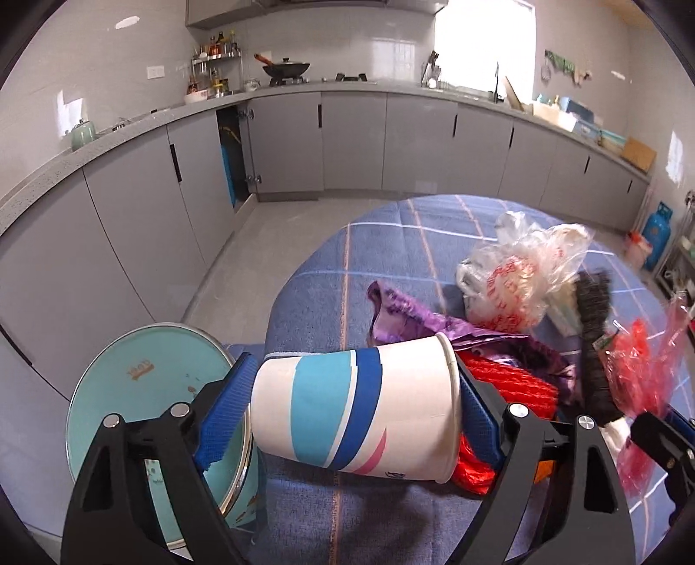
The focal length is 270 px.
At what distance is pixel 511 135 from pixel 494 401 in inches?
76.21

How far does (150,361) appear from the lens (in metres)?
0.244

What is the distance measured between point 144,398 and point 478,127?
75.38 inches

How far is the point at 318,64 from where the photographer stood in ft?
4.936

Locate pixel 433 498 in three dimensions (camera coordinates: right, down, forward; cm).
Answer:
(5.0, 12.3, 11.3)

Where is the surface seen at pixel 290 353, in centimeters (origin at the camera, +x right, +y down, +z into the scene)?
(-4.2, 5.0, 19.2)

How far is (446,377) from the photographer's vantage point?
3.78 inches

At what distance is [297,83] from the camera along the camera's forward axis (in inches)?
53.43

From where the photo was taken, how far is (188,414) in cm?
6.7

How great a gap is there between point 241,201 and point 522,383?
71.61 inches

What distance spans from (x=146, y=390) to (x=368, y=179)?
1682 millimetres

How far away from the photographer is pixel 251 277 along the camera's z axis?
1.196 meters

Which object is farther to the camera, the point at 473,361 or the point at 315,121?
the point at 315,121

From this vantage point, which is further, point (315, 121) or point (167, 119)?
point (315, 121)

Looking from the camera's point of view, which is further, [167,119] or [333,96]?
[333,96]

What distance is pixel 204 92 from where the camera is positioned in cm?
108.7

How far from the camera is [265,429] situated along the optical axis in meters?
0.104

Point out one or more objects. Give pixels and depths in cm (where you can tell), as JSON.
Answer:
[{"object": "paper cup", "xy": [348, 413], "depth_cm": 9.8}, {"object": "purple wrapper", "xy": [404, 309], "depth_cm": 14.5}, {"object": "clear printed bag", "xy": [517, 283]}, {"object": "teal enamel pot", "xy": [143, 404], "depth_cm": 24.2}]
